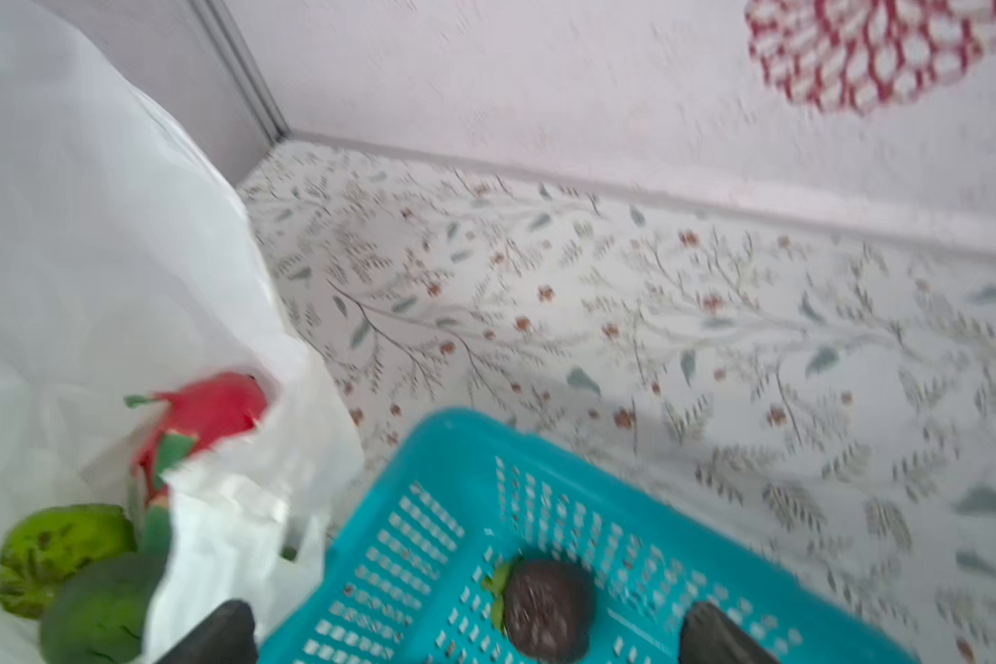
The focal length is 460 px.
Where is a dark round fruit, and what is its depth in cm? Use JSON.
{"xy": [549, 595], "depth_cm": 26.2}
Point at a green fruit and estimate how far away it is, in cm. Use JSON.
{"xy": [60, 538], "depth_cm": 29.1}
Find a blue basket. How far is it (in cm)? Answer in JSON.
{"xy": [481, 493], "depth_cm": 31.6}
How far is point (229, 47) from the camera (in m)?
0.655
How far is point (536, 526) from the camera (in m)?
0.301
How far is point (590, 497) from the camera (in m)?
0.244
